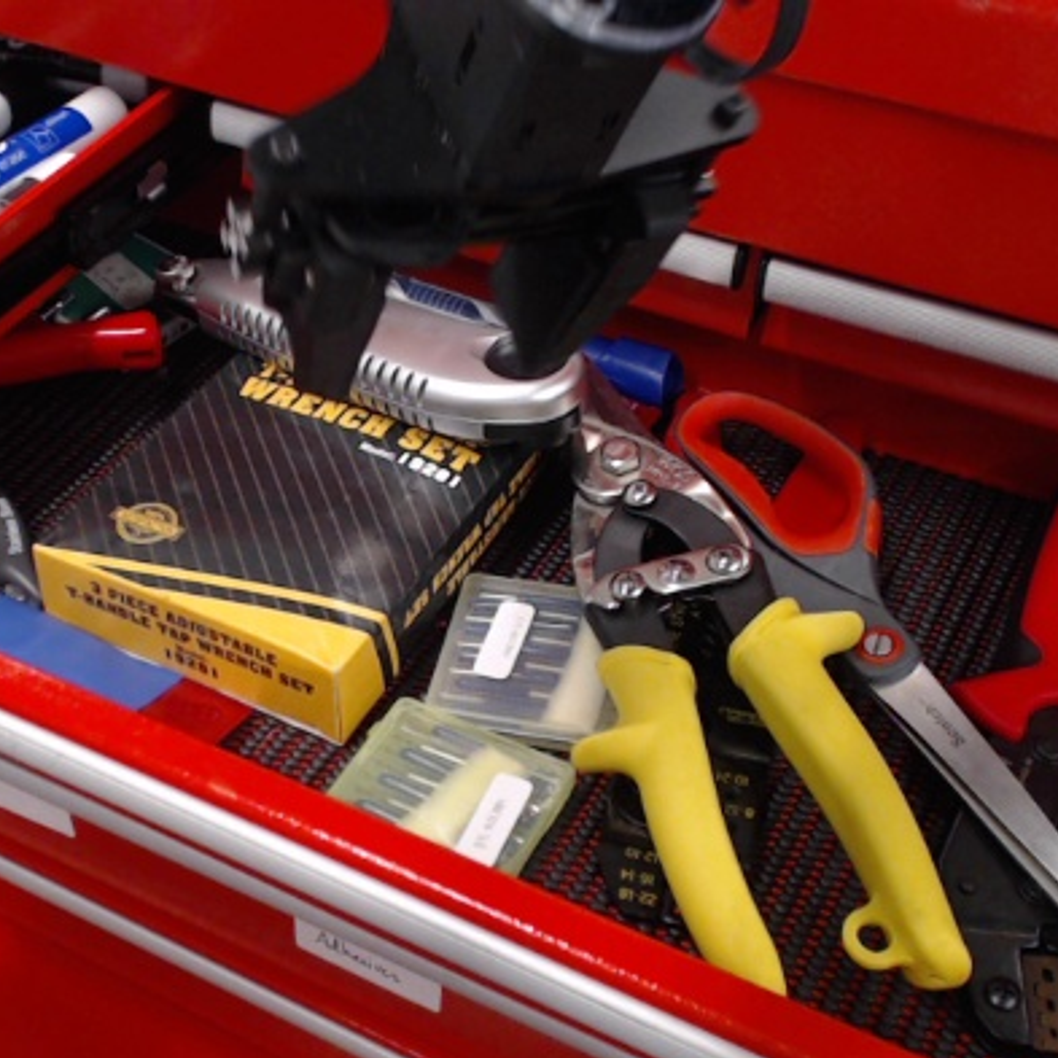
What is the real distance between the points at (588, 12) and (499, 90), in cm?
2.6
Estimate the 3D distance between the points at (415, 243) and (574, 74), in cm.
5.3
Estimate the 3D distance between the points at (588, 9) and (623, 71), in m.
0.024
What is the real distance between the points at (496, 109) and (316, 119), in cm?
3.2
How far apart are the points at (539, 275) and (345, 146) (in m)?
0.082
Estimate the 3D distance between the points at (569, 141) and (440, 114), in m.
0.024
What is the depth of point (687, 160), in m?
0.311
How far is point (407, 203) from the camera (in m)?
0.299
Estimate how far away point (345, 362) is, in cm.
31.7
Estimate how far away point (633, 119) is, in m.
0.278
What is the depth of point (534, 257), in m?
0.349
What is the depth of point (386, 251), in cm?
30.1
